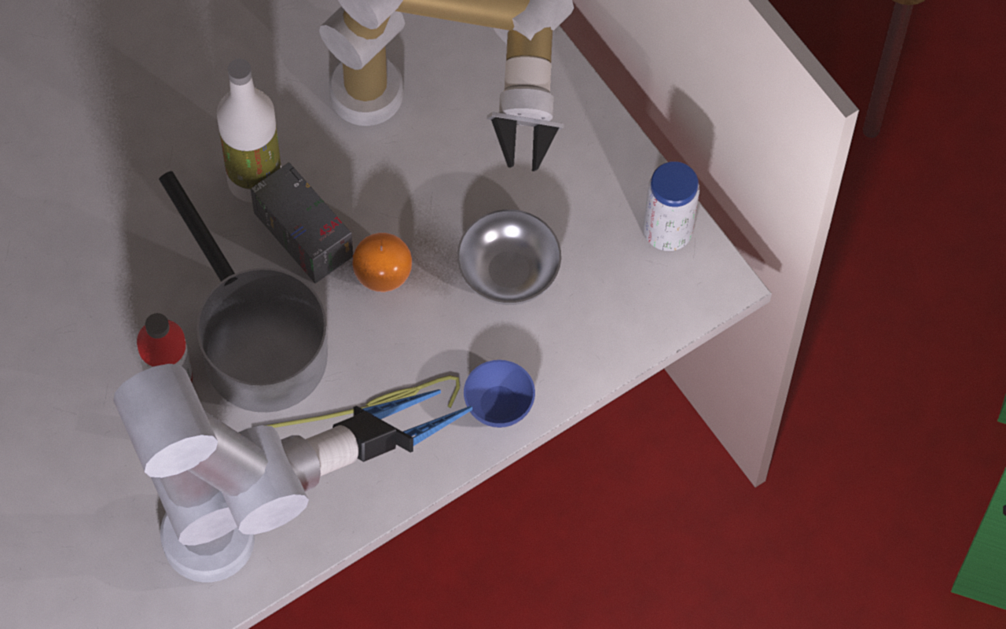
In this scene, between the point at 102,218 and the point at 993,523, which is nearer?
the point at 102,218

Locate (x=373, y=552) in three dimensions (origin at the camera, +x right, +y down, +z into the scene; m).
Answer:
(-0.204, 0.375, 4.555)

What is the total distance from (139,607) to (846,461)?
1.380 metres

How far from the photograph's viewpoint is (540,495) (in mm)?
4599

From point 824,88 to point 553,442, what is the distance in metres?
1.251

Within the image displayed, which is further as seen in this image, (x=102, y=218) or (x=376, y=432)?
(x=102, y=218)

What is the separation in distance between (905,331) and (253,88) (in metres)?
1.429

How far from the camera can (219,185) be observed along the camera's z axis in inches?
156.26

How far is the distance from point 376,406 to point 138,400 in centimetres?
42.2

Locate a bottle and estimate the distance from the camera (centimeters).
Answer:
[247,132], 378.5 centimeters

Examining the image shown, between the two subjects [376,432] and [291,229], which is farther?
[291,229]

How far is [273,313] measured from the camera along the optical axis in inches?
152.89

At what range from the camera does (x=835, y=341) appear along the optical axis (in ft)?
15.482

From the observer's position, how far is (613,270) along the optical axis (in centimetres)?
392.1

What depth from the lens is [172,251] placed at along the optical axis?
3926 mm

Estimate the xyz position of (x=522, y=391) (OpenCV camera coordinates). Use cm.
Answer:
(2.6, 10.2, 383.0)

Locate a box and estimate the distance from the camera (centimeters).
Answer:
(302, 222), 386.4 centimeters

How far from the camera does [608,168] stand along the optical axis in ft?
13.081

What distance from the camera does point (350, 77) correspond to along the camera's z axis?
394.1cm
